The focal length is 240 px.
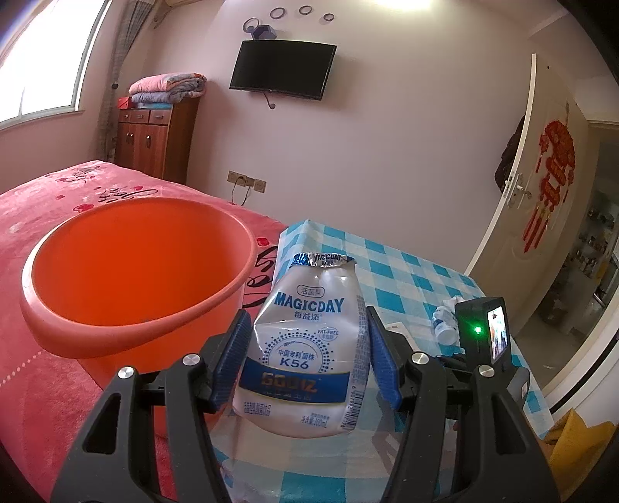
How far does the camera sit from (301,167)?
1.61 meters

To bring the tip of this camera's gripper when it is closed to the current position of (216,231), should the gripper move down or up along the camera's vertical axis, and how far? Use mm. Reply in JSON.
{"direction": "up", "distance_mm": 59}

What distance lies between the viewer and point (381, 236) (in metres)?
1.65

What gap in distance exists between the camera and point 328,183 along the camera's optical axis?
1606 millimetres

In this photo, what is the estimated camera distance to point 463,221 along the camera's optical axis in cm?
142.3

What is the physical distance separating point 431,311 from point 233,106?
187.0 cm

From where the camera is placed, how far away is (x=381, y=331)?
0.09 m

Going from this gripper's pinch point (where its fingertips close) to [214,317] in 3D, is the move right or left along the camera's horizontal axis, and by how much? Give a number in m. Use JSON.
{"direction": "left", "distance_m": 0.056}

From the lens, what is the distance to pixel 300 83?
126.9 cm

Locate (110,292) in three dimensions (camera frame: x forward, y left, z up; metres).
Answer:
(0.212, 0.238, -0.048)

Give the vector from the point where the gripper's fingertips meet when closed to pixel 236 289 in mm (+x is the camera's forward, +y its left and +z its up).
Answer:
(16, 44, 11)

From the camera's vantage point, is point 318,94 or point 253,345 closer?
point 253,345

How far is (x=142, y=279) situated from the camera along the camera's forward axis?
0.25 m

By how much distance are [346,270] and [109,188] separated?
108.5 cm

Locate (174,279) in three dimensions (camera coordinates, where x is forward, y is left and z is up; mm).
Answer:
(272, 170, -35)

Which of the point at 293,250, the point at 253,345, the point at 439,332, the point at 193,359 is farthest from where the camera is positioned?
the point at 293,250

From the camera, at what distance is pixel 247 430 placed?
0.535ft

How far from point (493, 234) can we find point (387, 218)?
0.75 meters

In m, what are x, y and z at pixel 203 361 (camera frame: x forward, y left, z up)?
(0.068, 0.034, -0.036)

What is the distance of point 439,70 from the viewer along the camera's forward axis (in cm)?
103.4

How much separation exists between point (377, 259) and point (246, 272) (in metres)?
0.44

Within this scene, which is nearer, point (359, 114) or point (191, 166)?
point (359, 114)

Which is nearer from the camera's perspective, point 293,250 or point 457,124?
point 293,250

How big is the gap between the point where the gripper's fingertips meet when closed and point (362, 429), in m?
0.17

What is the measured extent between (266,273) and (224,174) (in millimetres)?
1520

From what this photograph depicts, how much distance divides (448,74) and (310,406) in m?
1.83

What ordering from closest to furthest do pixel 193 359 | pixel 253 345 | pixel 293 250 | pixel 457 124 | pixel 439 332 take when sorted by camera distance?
pixel 193 359 < pixel 253 345 < pixel 439 332 < pixel 293 250 < pixel 457 124
